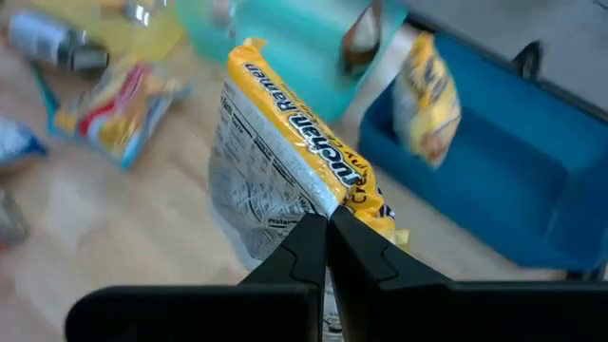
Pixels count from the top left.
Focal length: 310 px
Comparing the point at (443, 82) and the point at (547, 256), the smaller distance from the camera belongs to the point at (547, 256).
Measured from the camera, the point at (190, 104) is 39.5 cm away.
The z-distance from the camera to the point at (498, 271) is 33.1 cm.
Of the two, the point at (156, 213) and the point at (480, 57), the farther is the point at (480, 57).
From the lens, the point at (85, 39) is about 37.0 cm away.
